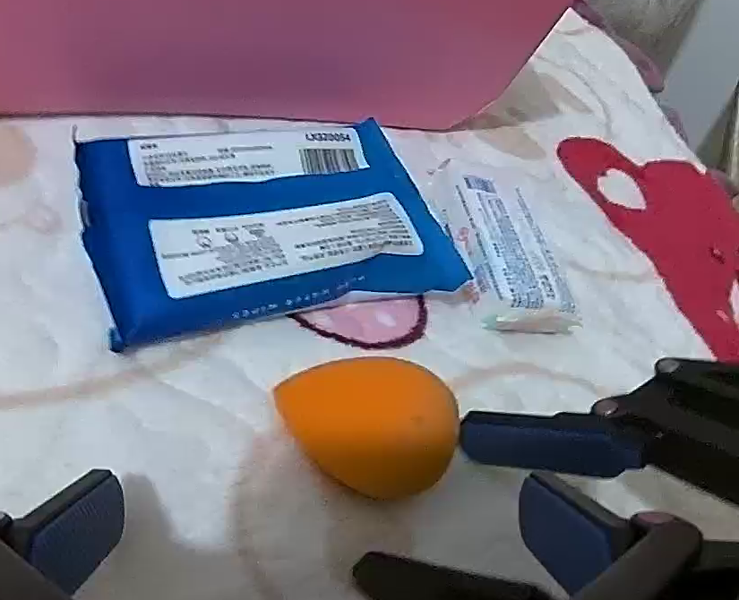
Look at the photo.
Q: How far is the surface at (359, 581) from where the picture was taken?
A: 17.2 centimetres
Q: How far is the surface at (304, 151) from where the picture was taken?
A: 24.6 centimetres
Q: How far is the surface at (676, 492) from where the picture was taken?
A: 25.2 centimetres
Q: How far is the surface at (441, 97) from where the picture was taken?
A: 30.7 centimetres
Q: How far is the surface at (413, 278) from where the picture was taken?
A: 24.0 centimetres
Q: How far is the surface at (149, 295) from where the picture was taken?
A: 19.0 centimetres
Q: For this image, determine the depth of the surface at (48, 108).
A: 22.0 centimetres
Q: Work out how far the surface at (48, 108) is from the surface at (676, 492).
A: 29.2 centimetres
